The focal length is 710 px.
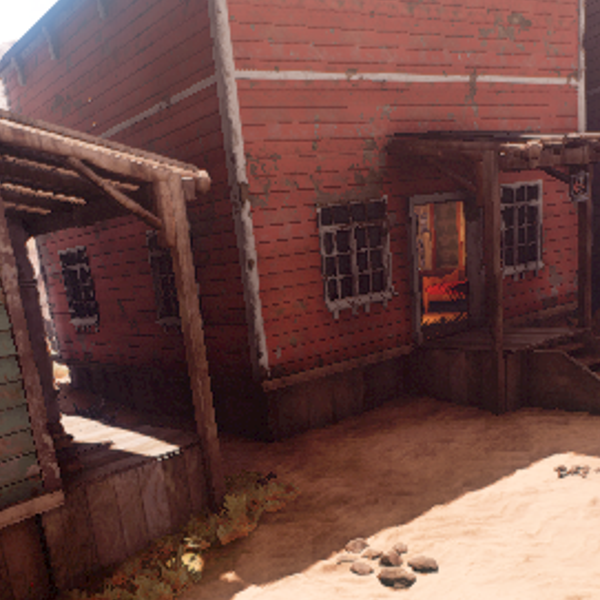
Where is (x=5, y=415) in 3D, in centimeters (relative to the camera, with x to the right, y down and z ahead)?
(-251, 97, 575)

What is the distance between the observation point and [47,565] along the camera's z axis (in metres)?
5.97

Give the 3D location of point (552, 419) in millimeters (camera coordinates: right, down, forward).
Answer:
(3439, 1718, 9999)

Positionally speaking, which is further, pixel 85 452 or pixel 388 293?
pixel 388 293

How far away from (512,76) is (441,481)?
824cm

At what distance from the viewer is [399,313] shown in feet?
39.2

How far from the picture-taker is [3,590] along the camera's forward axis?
5662mm

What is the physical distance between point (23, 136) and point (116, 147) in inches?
41.8

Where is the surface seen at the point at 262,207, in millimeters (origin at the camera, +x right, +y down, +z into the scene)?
(-562, -1167, 10215)

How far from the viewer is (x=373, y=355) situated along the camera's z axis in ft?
37.4

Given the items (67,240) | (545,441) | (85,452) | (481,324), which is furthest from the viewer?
(67,240)

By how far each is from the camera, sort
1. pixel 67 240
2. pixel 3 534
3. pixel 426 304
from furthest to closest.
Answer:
pixel 426 304 → pixel 67 240 → pixel 3 534

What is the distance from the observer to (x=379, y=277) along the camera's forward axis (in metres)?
12.7

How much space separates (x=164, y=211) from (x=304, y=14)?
16.1ft

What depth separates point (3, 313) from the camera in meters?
5.83

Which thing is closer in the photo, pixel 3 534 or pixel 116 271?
pixel 3 534

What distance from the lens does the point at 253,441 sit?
1051cm

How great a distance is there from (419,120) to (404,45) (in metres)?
1.08

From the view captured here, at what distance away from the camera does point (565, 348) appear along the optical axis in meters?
11.1

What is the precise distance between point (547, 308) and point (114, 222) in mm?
8295

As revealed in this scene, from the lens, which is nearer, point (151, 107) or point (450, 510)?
point (450, 510)

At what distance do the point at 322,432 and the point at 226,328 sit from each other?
2.12m

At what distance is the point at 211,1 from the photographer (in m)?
9.86
